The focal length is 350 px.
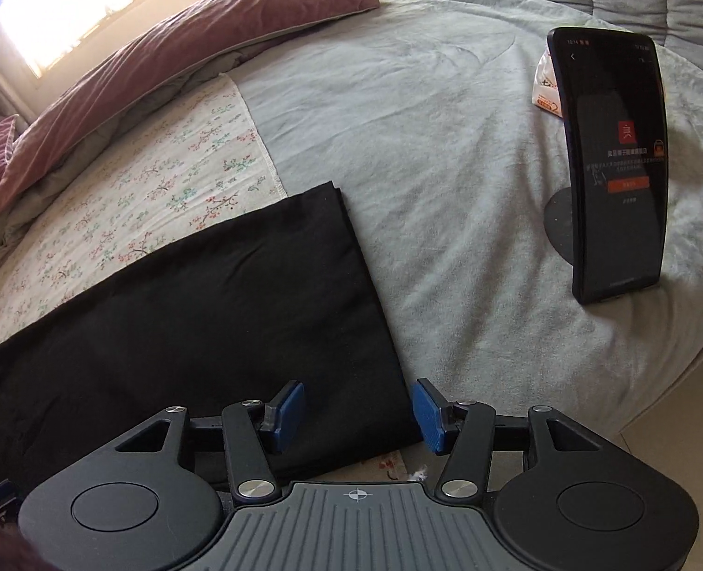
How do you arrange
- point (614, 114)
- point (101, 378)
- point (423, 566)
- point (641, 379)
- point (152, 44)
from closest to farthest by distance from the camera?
1. point (423, 566)
2. point (614, 114)
3. point (641, 379)
4. point (101, 378)
5. point (152, 44)

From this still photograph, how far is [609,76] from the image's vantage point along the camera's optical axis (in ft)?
0.385

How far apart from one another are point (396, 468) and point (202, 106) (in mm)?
646

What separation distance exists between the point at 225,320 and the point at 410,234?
0.150 meters

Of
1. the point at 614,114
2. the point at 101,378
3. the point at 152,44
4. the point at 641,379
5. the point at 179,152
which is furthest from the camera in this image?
the point at 152,44

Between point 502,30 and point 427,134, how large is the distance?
1.155 ft

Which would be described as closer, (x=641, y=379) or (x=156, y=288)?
(x=641, y=379)

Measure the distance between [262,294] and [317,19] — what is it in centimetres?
73.3

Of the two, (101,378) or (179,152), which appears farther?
(179,152)

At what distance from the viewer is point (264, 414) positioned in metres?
0.096

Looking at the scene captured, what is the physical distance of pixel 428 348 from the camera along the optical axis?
0.198m

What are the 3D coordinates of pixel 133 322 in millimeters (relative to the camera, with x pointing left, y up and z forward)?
(204, -32, 277)

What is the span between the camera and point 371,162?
30.7 cm

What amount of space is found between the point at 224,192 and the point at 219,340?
187 mm

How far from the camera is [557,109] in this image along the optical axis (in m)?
0.273

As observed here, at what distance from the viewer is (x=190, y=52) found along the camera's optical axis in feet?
1.904

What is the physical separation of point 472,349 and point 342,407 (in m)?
0.082

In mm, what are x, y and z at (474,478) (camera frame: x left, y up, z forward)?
(-24, -38, 57)

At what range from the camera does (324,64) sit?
0.484 m

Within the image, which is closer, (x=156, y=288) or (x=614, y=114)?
(x=614, y=114)

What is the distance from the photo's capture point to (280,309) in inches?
9.40

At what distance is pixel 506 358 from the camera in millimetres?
181

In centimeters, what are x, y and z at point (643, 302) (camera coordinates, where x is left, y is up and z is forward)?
(-19.3, -0.8, 17.0)
